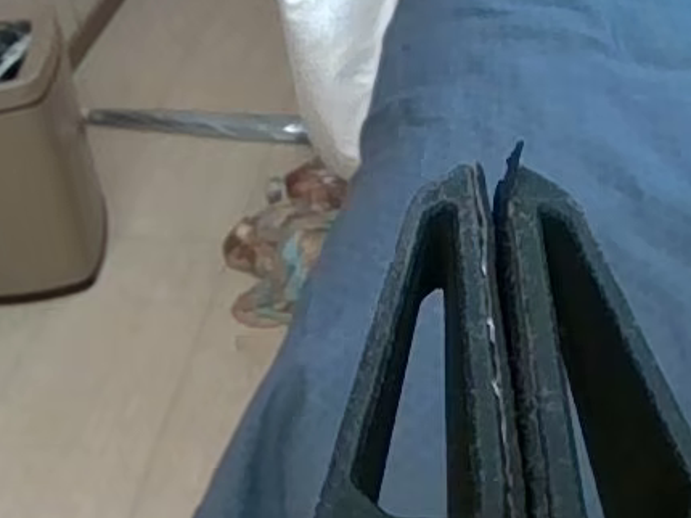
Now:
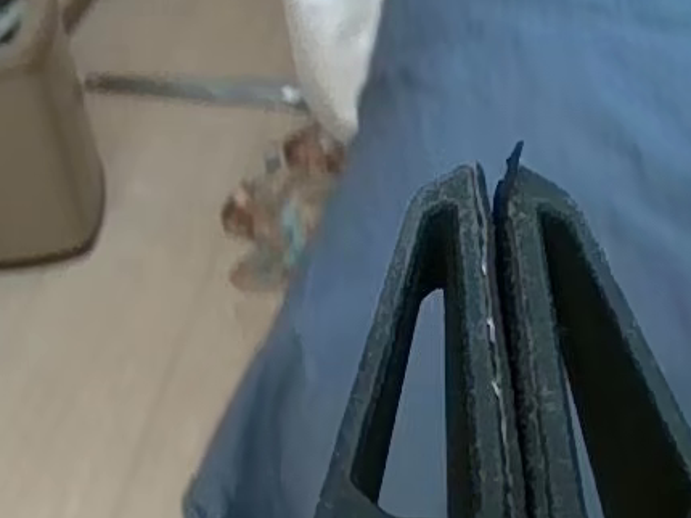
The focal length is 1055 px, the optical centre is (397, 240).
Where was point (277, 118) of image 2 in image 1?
[279, 153]
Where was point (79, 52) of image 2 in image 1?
[82, 88]
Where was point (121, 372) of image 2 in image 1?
[123, 406]
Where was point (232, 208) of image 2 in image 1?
[234, 242]
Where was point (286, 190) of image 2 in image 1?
[288, 225]
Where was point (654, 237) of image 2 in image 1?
[653, 269]
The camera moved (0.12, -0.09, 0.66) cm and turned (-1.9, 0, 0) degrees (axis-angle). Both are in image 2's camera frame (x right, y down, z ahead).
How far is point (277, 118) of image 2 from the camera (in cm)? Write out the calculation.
Match in image 1: (279, 153)
Lens distortion: small
Corrected for the turn = (279, 153) rotated by (1.9, 0, 0) degrees = (279, 118)
Parallax in x = 279 − 277 = 2 px, too small to triangulate
Depth ≈ 124.1 cm
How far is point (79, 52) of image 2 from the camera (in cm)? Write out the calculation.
Match in image 1: (82, 88)
Lens distortion: small
Corrected for the turn = (82, 88) rotated by (1.9, 0, 0) degrees = (80, 52)
Parallax in x = 80 − 79 = 1 px, too small to triangulate
Depth ≈ 139.4 cm
